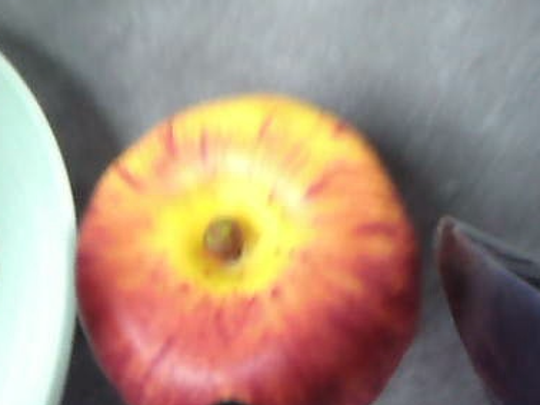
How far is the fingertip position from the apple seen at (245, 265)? about 2.0 cm
